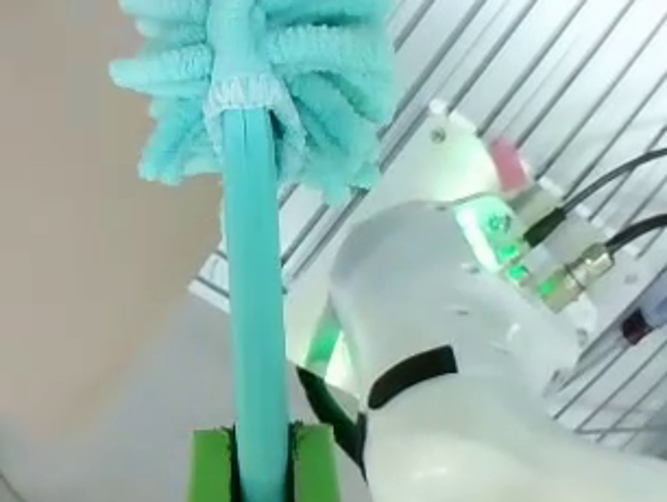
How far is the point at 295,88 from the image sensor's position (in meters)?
0.151

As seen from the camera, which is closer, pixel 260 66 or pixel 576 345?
pixel 260 66

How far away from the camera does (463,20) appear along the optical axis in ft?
1.758

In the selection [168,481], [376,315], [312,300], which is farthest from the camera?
[168,481]

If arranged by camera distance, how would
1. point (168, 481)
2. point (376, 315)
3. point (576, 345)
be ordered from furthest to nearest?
point (168, 481) > point (576, 345) > point (376, 315)

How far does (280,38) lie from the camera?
0.145 meters

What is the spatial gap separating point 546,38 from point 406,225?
0.557ft

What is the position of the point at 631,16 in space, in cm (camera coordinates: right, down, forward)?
(22.1, -16.8, 53.7)

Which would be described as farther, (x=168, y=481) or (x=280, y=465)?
(x=168, y=481)

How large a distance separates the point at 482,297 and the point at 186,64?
1.267 ft

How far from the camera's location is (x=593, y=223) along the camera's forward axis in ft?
1.979

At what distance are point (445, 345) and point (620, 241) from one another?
0.695 ft

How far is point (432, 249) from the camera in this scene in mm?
541

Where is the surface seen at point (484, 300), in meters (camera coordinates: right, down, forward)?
(0.099, 0.031, 0.507)

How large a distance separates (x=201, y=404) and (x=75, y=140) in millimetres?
1247

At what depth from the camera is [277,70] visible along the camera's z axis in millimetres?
146

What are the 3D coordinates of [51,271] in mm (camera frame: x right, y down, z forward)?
(-171, 13, 461)

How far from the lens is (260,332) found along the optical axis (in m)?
0.140

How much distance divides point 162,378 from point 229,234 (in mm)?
1485

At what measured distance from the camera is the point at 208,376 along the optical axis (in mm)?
1569

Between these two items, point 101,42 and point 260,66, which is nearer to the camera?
point 260,66

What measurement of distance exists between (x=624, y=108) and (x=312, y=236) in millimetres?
261

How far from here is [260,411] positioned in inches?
5.35
